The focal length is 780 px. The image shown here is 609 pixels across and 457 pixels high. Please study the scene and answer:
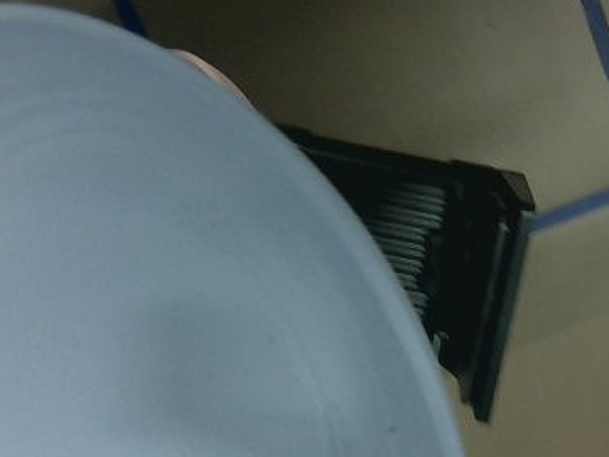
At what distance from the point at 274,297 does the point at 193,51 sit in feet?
0.985

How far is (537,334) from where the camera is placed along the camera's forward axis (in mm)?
459

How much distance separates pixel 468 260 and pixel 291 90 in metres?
0.144

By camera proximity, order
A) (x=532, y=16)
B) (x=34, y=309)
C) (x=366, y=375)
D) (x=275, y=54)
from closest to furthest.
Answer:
(x=366, y=375)
(x=34, y=309)
(x=532, y=16)
(x=275, y=54)

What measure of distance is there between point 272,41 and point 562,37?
0.524 ft

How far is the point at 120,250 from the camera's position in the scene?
0.667 ft

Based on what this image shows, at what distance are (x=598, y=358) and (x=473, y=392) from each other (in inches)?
4.29

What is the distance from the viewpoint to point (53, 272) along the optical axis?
0.706ft

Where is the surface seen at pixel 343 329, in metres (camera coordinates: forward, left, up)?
(0.175, -0.009, -0.023)

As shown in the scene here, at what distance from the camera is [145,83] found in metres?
0.177

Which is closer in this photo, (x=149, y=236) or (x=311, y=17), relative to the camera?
(x=149, y=236)

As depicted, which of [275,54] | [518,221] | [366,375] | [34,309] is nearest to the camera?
[366,375]

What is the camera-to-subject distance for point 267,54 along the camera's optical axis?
44.8 centimetres

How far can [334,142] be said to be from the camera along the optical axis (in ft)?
1.470

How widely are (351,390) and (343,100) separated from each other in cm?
29.1

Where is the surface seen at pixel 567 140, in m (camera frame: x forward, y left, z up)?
(0.428, -0.147, 0.050)

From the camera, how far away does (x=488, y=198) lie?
38.3 cm

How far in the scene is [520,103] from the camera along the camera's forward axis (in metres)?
0.428

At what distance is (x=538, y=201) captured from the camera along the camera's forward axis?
43.9cm

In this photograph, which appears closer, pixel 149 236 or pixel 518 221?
pixel 149 236

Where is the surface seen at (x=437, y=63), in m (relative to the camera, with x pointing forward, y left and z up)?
(0.432, -0.074, 0.092)

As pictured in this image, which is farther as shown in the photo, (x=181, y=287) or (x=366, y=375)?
(x=181, y=287)

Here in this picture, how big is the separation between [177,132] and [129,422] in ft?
0.266
